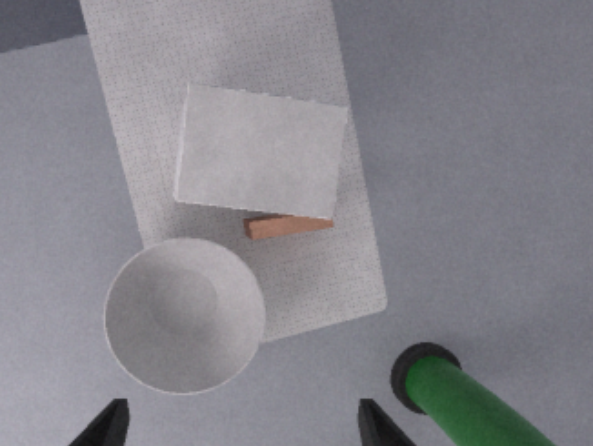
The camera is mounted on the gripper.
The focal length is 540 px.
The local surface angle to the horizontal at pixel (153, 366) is 64 deg.
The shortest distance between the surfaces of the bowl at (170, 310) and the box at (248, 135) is 40 millimeters.
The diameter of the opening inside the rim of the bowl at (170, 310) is 161 millimeters.
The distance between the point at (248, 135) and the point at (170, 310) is 312 millimeters.
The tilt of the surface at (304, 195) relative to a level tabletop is 0 deg.
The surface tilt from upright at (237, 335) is 30 deg.
